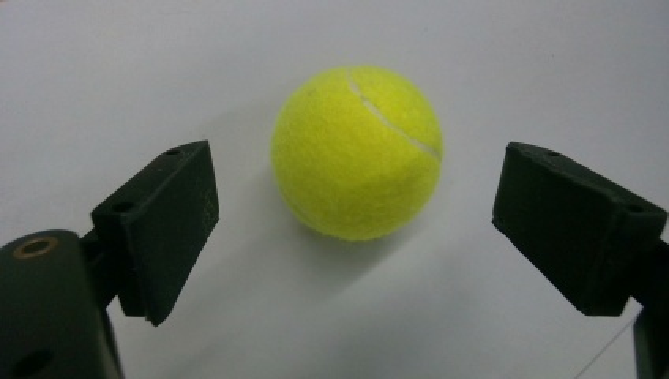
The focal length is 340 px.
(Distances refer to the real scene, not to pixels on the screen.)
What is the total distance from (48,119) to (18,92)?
0.020m

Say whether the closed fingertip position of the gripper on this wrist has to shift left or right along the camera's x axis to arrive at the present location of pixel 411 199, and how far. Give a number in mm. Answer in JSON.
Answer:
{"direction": "right", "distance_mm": 21}

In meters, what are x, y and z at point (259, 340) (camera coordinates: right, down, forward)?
(-0.030, 0.060, 0.136)

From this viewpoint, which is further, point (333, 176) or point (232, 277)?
point (232, 277)

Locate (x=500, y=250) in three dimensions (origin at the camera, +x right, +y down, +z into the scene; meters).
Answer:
(0.081, 0.029, 0.165)

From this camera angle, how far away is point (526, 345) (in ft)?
0.495

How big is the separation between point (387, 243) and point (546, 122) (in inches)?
4.91

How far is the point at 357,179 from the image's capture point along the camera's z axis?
106mm

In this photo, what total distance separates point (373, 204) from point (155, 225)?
6.4cm

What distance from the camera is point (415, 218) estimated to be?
0.538 feet

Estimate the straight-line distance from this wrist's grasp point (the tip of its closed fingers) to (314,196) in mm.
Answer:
14

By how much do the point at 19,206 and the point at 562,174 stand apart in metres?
0.193

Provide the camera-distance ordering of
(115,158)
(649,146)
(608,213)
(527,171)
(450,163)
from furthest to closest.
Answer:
(649,146) > (450,163) > (115,158) > (527,171) > (608,213)

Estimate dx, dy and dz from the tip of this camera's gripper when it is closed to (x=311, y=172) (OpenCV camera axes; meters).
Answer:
(-0.012, -0.001, 0.001)

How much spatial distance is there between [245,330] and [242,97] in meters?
0.111

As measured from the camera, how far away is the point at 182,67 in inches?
6.91

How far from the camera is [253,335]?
0.447 ft

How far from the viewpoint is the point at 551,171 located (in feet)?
0.263

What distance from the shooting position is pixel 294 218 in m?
0.156

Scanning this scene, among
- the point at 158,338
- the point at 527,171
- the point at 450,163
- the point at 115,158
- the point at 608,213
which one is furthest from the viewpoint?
the point at 450,163

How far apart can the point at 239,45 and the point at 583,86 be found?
8.26 inches

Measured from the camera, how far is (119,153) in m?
0.155

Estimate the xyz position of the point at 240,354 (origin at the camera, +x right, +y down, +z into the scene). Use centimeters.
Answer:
(-3.7, 6.4, 13.3)

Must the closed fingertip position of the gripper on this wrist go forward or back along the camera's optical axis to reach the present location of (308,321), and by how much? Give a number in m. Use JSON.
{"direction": "forward", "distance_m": 0.033}

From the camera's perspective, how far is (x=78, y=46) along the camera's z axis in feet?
0.562

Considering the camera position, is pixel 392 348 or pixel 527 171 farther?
pixel 392 348

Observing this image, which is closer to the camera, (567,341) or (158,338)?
(158,338)
